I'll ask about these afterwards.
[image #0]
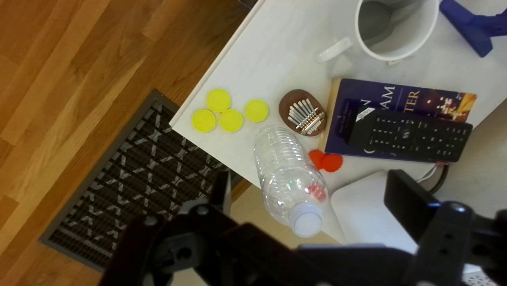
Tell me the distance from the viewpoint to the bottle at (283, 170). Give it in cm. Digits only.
27.1
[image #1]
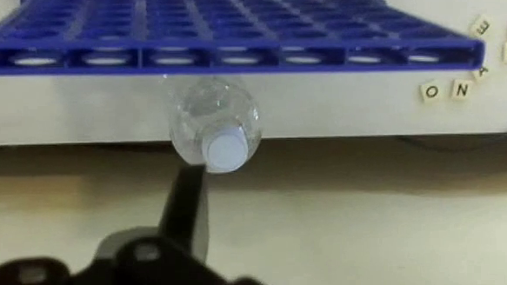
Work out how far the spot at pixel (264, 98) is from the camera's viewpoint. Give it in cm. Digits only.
59.0
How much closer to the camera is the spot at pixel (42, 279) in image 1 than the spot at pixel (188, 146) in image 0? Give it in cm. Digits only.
102.7
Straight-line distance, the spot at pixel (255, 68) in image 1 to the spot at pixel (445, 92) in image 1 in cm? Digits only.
34.2
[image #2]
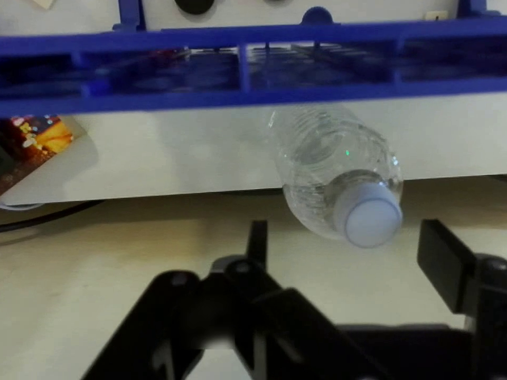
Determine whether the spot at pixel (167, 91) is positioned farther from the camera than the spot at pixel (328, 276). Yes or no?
No.
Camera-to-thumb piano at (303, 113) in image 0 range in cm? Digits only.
38.3
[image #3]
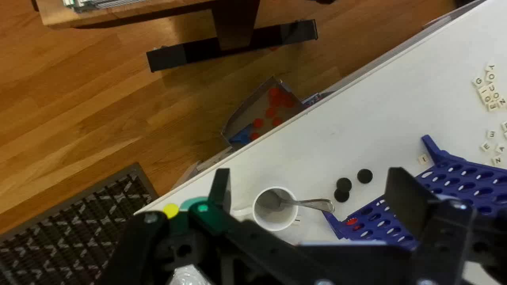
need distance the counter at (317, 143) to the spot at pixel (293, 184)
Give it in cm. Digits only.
10.0
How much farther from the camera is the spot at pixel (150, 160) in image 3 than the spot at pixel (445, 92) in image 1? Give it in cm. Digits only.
61.0
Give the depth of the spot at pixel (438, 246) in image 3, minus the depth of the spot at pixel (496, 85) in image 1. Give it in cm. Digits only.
-53.3
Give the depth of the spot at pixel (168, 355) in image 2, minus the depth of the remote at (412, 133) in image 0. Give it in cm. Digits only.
-28.3
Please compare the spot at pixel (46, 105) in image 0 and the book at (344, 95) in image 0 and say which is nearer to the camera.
book at (344, 95) in image 0
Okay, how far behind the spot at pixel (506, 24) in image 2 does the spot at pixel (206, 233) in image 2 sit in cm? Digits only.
33.1
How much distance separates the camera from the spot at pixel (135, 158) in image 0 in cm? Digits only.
113.1
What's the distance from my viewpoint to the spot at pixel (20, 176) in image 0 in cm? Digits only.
110.8
